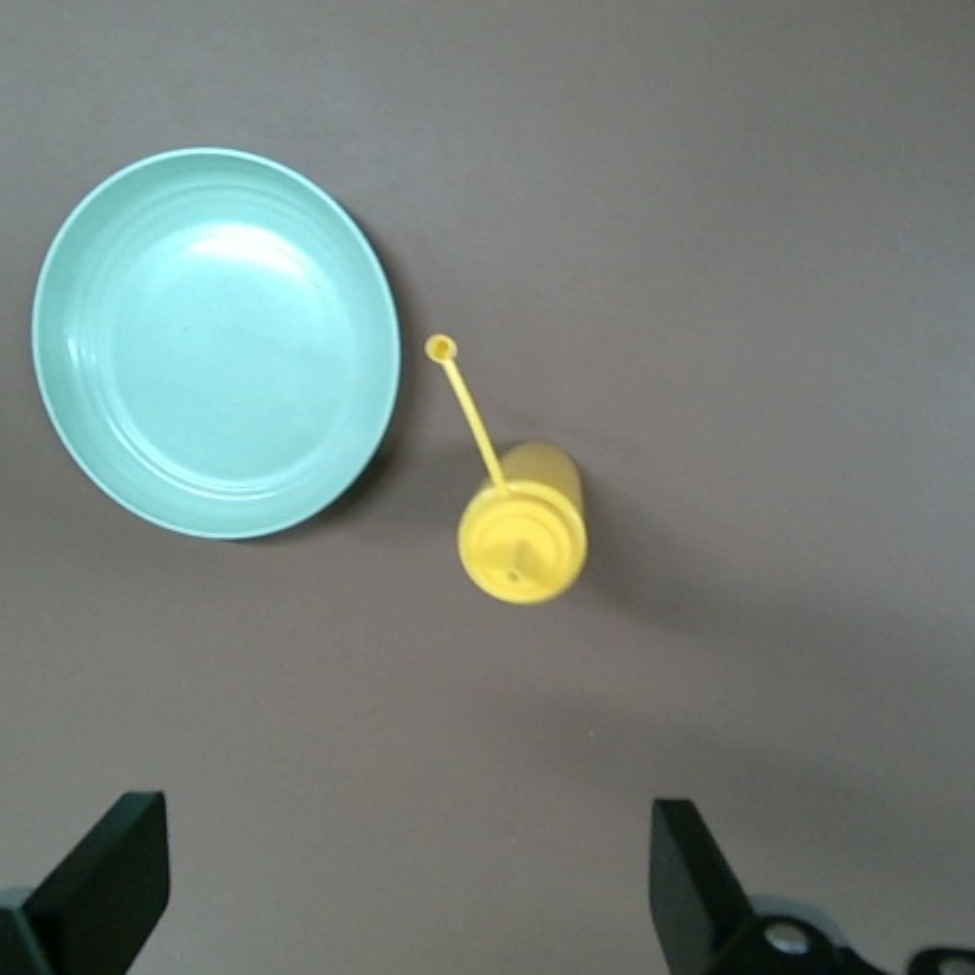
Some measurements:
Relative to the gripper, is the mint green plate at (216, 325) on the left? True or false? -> True.
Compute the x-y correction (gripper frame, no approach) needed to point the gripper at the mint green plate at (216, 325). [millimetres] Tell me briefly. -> Move 124 mm left and 129 mm up.
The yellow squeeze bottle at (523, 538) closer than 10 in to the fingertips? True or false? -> True.
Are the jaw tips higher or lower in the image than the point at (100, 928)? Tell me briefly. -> The jaw tips are higher in the image.
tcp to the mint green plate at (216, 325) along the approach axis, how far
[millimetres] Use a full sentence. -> The forward distance from the fingertips along the tool axis to the mint green plate at (216, 325) is 299 mm.
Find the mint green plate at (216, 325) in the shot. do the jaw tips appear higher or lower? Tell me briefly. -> In the shot, the jaw tips appear lower than the mint green plate at (216, 325).
